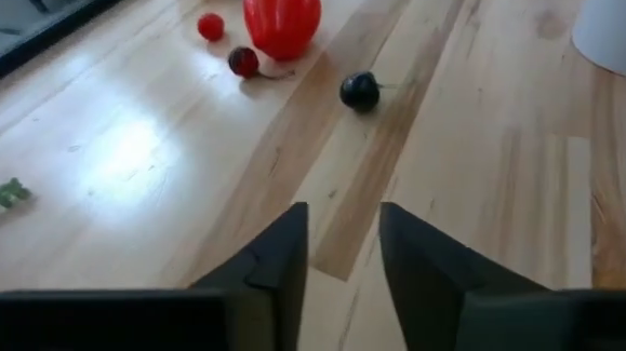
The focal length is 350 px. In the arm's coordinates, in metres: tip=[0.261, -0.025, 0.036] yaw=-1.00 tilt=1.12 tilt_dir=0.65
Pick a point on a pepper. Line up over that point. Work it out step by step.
Pepper: pixel (281, 15)
Where the gripper would land: (364, 290)
Offset right in the picture ≈ -0.039 m
Offset up in the picture ≈ 0.184 m
Picture right, in the arm's axes = (cos(yaw), sin(yaw)) = (cos(-1.00), sin(-1.00)) = (0.540, -0.841)
Picture up, in the arm's axes = (-sin(yaw), cos(yaw)) = (0.841, 0.540)
Move = offset right × picture right + offset up × picture up = -0.039 × (0.540, -0.841) + 0.184 × (0.841, 0.540) = (0.134, 0.132) m
Target = tip + move = (0.261, -0.025) + (0.134, 0.132) = (0.395, 0.107) m
Distance to move = √(0.134² + 0.132²) = 0.188 m
Lined up already (within 0.02 m)? 0.188 ≥ 0.02, so no
